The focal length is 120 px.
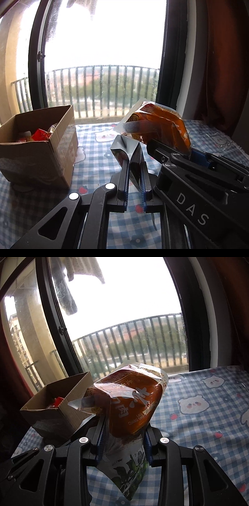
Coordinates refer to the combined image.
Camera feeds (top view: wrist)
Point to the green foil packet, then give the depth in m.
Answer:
[133,153], 0.116 m

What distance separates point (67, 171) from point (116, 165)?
0.142m

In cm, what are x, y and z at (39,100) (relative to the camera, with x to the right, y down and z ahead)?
(-49.2, -14.9, 54.4)

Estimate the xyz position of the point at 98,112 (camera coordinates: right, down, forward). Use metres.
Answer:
(-0.167, -0.077, 0.751)

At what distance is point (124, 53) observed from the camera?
1.968 feet

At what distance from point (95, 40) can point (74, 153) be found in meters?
0.599

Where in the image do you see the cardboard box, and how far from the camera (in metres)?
[37,145], 0.166 metres

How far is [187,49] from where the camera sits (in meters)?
0.526

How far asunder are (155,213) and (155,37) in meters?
0.831

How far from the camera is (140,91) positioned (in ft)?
2.403

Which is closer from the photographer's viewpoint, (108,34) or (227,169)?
(227,169)

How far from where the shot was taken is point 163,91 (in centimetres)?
69.9

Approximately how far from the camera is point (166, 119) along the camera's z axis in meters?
0.122

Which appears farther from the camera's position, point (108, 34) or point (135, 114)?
point (108, 34)

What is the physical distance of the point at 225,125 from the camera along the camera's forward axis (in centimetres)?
49.2

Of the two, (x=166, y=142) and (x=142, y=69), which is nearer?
(x=166, y=142)

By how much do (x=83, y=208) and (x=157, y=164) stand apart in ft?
1.004

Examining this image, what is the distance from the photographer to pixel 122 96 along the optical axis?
72.6cm

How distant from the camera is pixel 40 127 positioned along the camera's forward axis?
0.329 meters
